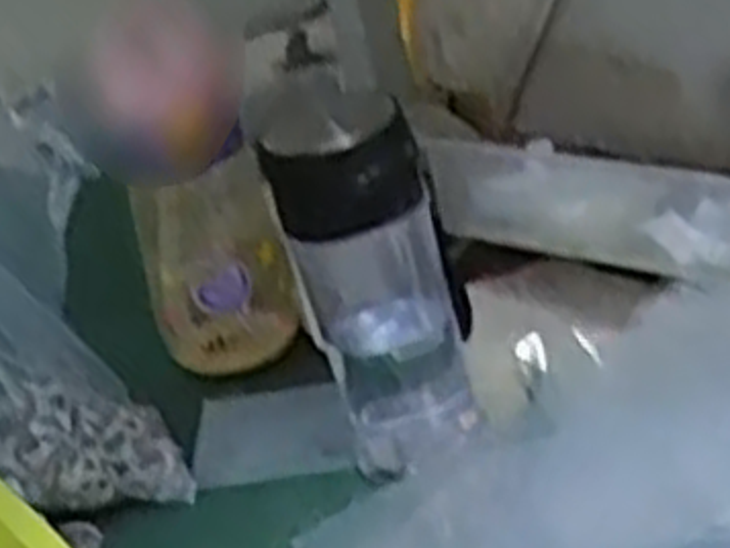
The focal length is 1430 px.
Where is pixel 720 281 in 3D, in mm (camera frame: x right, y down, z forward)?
(183, 4, 723)

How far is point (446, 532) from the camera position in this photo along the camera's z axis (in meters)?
0.64

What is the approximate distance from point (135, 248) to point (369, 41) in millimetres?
196

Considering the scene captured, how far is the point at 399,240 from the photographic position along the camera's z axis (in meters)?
0.65

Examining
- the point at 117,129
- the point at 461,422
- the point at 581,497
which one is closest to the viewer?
the point at 581,497

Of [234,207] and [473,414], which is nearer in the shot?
[473,414]

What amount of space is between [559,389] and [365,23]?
289 millimetres

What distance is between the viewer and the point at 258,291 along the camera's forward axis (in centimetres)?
81.6

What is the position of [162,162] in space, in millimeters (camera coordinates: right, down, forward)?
(-107, -60, 784)

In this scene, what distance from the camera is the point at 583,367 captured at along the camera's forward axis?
0.73 m

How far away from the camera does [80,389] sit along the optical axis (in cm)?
78.2

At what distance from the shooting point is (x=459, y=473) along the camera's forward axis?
67.1 centimetres

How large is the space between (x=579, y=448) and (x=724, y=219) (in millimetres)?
205

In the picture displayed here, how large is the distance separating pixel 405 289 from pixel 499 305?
0.16 metres

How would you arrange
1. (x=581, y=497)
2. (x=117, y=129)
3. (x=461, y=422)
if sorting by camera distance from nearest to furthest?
(x=581, y=497) → (x=461, y=422) → (x=117, y=129)

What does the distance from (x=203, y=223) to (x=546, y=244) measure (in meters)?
0.19

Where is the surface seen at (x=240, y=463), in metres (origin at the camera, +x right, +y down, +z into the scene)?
(-0.067, 0.103, 0.793)

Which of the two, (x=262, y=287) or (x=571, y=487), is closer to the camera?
(x=571, y=487)

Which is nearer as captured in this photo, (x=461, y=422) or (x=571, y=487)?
(x=571, y=487)

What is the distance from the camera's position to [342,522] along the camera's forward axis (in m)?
0.68

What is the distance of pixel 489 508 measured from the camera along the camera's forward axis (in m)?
0.65

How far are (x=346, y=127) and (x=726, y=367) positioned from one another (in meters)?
0.20

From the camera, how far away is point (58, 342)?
30.07 inches
